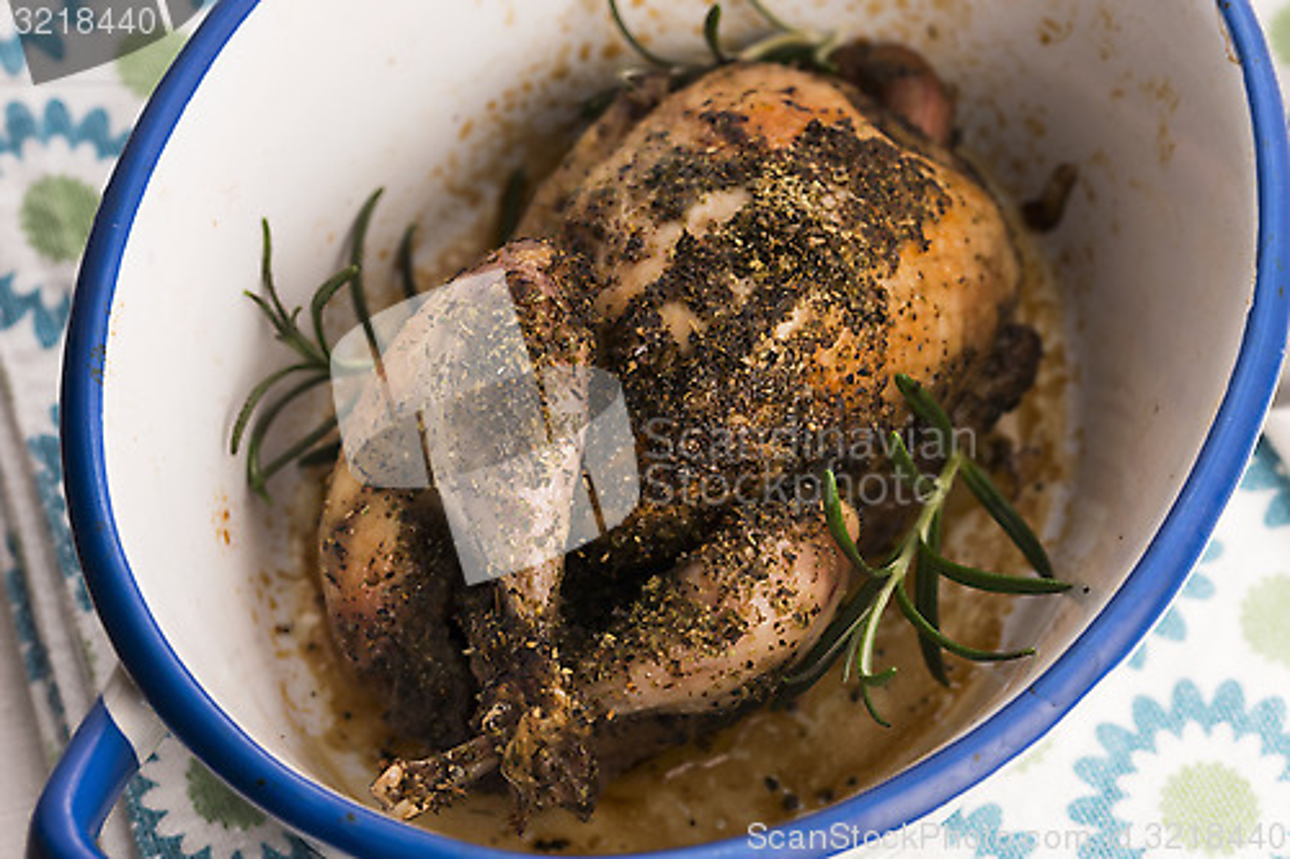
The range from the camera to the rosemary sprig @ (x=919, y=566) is 44.6 centimeters.
